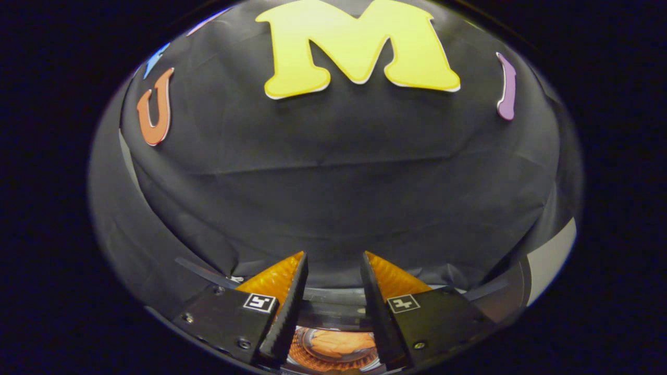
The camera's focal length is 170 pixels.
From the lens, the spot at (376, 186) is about 40 cm away.
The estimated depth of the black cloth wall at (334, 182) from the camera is 39 cm.
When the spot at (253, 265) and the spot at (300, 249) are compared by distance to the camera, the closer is the spot at (300, 249).
